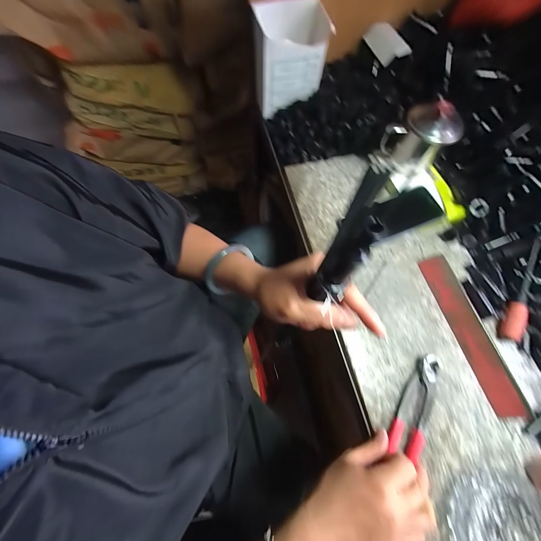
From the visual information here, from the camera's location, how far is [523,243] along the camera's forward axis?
362 mm

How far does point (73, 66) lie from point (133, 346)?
3.407ft

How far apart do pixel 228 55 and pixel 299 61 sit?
0.516 m

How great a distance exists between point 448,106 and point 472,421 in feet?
1.449

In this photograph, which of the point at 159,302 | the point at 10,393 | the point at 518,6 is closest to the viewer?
the point at 10,393

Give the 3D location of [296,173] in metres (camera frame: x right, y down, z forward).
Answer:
(0.050, -0.188, 0.442)

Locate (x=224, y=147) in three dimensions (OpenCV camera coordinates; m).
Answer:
(-0.222, -0.600, 1.111)

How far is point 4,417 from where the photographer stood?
0.130 m

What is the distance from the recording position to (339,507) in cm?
22.9

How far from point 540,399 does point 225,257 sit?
0.469 metres

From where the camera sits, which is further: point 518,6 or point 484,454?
point 518,6

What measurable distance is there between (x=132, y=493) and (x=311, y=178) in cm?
48.2

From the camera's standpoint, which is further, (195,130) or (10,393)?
(195,130)

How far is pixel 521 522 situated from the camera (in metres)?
0.257

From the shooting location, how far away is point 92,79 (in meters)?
0.775

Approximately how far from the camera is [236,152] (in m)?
1.141

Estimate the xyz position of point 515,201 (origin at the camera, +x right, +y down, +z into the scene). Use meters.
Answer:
(0.399, -0.112, 0.372)

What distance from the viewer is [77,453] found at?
0.522 ft

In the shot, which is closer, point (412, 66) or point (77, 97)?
point (412, 66)

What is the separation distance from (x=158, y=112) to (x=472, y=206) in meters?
1.097

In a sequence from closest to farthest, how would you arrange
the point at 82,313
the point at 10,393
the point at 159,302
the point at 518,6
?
1. the point at 10,393
2. the point at 82,313
3. the point at 159,302
4. the point at 518,6

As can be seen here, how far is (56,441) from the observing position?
0.146 m

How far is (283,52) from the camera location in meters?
0.387
